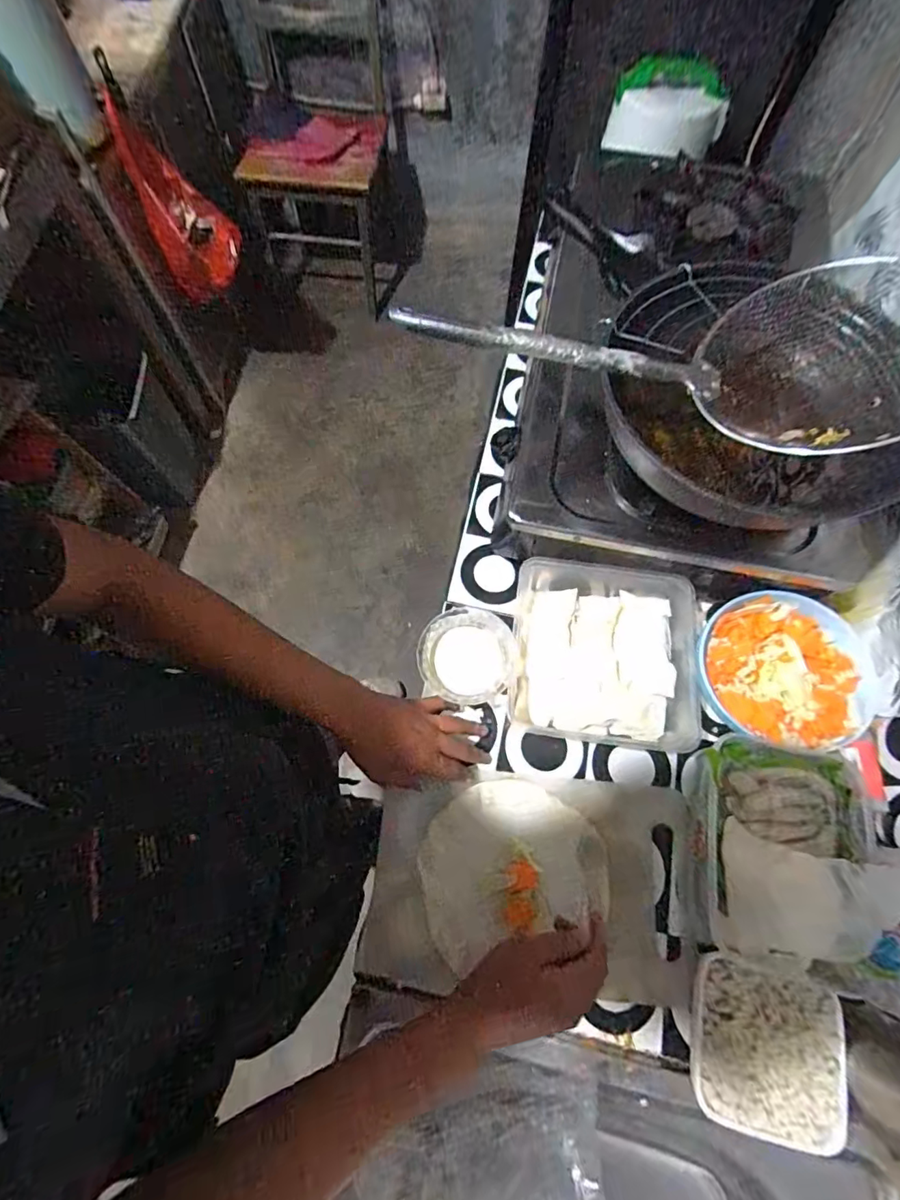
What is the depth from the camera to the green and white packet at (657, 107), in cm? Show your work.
Edges: (610, 108), (729, 108)
Actual size across the line of sight ≈ 27.8 cm
Size in pixels = 729 − 610 = 119 px
Focal length ≈ 500 px
Depth = focal length × actual size / size in pixels = 500 × 27.8 / 119 = 116.8 cm
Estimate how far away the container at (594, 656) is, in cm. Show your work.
Edges: (606, 566), (606, 744)
Actual size across the line of sight ≈ 20.5 cm
Size in pixels = 744 − 566 = 178 px
Depth = focal length × actual size / size in pixels = 500 × 20.5 / 178 = 57.6 cm
